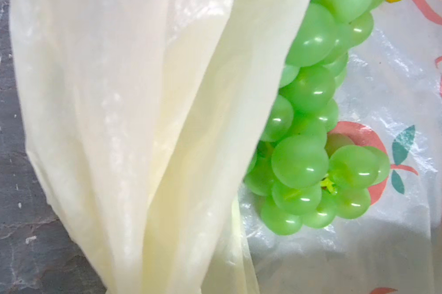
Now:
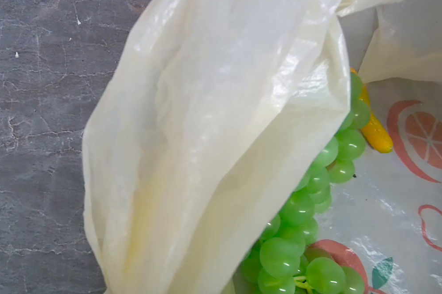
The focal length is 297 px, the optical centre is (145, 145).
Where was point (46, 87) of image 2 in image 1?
out of view
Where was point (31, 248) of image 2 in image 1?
out of view
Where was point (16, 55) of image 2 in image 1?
out of view
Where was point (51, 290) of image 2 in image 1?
out of view
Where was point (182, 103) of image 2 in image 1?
moved
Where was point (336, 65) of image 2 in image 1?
moved
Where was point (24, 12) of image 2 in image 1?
out of view
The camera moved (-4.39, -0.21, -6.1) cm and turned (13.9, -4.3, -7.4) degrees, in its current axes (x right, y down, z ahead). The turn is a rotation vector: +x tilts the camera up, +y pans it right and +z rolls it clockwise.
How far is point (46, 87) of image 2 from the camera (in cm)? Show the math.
Match in image 1: out of view, so can't triangulate
Depth by eye ≈ 21.2 cm
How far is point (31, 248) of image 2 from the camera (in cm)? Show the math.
Match in image 1: out of view, so can't triangulate
Depth by eye ≈ 17.5 cm
